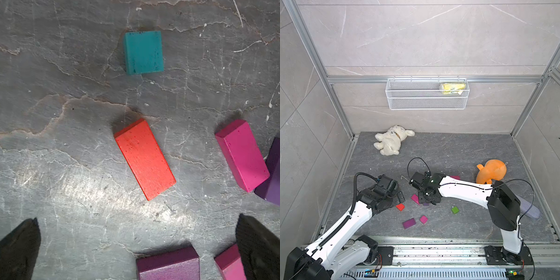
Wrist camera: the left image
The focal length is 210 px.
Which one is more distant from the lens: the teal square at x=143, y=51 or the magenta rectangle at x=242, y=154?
Probably the magenta rectangle.
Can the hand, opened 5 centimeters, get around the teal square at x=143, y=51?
Yes
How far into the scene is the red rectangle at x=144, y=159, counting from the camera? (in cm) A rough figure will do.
I'd estimate 17 centimeters.
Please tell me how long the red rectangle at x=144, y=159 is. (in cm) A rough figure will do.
I make the red rectangle at x=144, y=159 about 6 centimeters.
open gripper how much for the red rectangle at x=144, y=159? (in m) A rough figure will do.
Probably around 0.03 meters.
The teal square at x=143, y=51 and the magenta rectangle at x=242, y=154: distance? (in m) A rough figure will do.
Around 0.13 meters, point to point.
